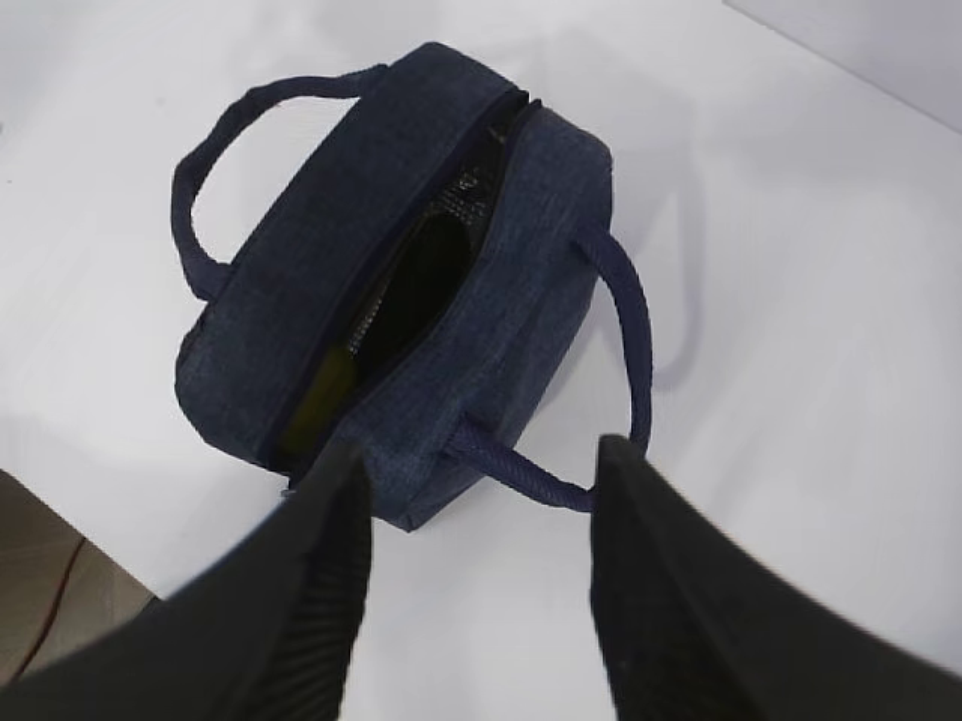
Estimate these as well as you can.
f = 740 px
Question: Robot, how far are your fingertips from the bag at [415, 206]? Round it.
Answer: 22cm

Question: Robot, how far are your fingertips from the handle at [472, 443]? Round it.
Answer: 20cm

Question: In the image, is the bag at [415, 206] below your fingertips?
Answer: no

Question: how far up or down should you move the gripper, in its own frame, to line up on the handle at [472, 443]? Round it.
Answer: 10cm down

